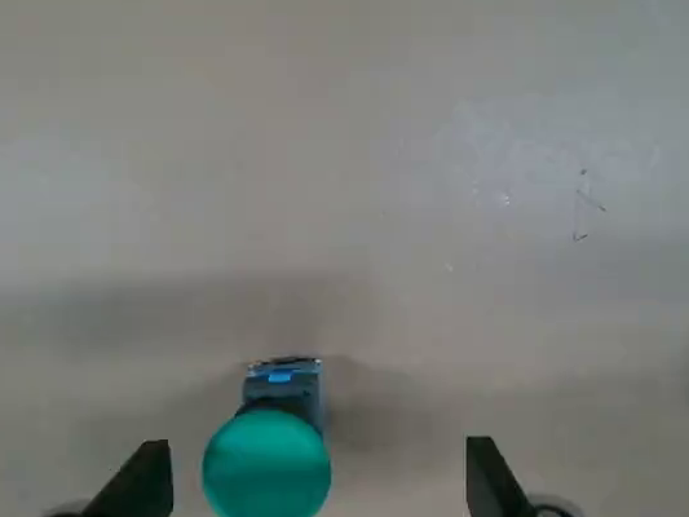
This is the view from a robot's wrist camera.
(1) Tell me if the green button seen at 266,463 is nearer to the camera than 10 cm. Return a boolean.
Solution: False
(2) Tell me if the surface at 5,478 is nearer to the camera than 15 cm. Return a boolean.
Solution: False
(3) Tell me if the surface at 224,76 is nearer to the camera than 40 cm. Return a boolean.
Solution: True
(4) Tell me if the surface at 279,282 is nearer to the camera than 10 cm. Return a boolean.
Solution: False
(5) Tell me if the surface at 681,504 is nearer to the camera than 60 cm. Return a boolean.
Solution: True
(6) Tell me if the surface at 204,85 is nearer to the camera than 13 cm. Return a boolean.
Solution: False
